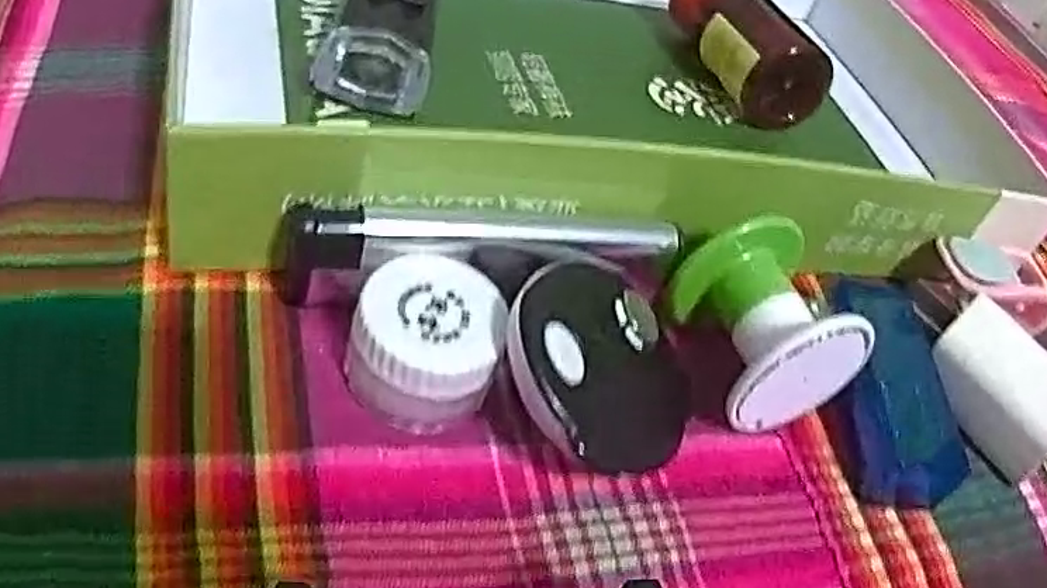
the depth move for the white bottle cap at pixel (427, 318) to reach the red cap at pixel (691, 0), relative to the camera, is farther
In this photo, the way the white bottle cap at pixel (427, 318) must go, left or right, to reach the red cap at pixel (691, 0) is right.
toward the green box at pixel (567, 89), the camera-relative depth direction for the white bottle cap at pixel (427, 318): farther
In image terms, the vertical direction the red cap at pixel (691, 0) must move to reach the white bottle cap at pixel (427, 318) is down.
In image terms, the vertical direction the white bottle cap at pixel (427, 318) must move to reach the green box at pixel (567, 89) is up.
